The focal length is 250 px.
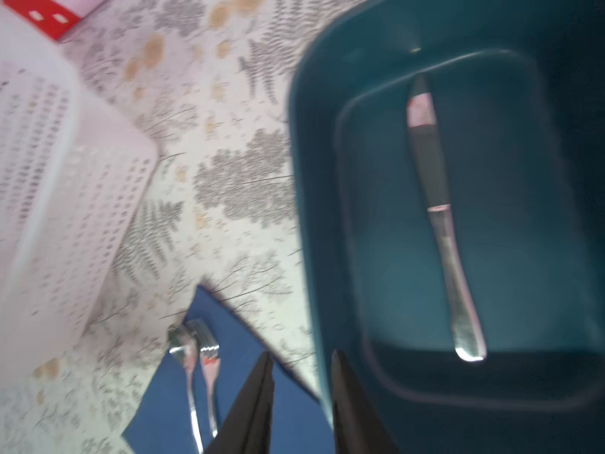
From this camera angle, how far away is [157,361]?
287mm

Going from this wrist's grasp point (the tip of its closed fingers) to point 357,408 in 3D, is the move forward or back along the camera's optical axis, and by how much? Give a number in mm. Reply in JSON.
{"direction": "back", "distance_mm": 28}

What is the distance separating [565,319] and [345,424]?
0.168 meters

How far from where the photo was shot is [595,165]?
135 mm

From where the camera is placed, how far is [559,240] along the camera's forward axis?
6.07 inches

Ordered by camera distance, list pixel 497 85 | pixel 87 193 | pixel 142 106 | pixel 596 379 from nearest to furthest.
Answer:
pixel 596 379
pixel 497 85
pixel 87 193
pixel 142 106

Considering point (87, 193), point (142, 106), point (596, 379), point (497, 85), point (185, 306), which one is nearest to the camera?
point (596, 379)

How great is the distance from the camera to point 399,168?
0.192 metres

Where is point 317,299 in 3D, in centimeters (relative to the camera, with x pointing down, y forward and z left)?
(3.9, 14.9, -0.9)

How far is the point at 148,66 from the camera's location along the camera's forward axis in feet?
1.045

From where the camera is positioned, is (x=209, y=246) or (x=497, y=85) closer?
(x=497, y=85)

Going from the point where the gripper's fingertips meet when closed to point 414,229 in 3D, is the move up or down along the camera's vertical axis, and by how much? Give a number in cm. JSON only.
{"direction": "up", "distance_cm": 4.7}

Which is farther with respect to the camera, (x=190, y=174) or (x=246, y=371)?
(x=190, y=174)

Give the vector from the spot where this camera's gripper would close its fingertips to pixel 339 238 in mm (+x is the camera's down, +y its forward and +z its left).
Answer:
(-40, 100, -29)

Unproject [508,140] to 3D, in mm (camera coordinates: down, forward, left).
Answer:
(-53, 166, -135)

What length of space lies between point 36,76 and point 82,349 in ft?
1.115

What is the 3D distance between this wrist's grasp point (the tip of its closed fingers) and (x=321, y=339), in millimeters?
53

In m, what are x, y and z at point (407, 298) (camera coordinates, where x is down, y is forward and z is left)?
(0.049, 0.188, -0.077)

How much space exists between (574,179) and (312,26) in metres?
0.226

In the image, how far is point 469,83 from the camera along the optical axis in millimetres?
176

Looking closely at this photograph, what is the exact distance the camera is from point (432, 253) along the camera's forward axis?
0.597 feet

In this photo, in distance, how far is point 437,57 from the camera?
0.180 m

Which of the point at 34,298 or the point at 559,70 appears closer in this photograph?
the point at 559,70

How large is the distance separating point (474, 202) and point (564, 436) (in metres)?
0.123

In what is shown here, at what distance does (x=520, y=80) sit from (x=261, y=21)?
230mm

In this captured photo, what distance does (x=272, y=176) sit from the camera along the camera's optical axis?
0.240 metres

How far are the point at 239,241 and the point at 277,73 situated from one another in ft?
0.514
